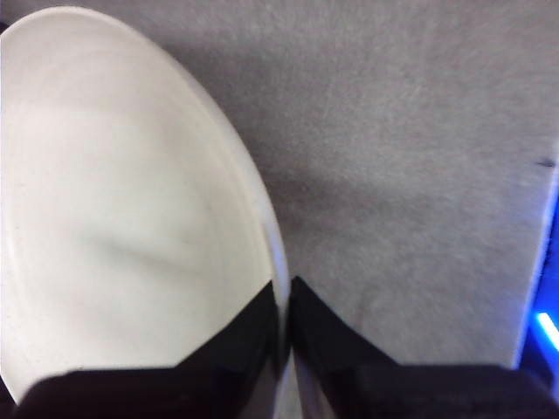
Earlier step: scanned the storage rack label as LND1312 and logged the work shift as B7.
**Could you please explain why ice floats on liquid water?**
Ice floats because water expands as it freezes, making ice less dense than liquid water.

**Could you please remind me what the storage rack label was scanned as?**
LND1312

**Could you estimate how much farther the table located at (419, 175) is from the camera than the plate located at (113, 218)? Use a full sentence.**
The depth of the table located at (419, 175) exceeds that of the plate located at (113, 218) by 0.072 m.

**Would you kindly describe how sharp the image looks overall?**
Soft and rather blurry

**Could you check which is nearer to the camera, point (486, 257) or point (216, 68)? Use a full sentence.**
Of the two, point (486, 257) and point (216, 68), the one nearest the camera is point (486, 257).

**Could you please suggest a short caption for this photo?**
White plate at a black gripper

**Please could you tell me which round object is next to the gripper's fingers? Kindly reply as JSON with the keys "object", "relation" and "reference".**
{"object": "white plate", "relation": "next to", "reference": "gripper fingers"}

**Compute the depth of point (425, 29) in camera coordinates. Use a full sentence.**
Point (425, 29) sits 0.252 m from the camera.

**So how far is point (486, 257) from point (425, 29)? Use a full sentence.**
Point (486, 257) and point (425, 29) are 0.147 m apart.

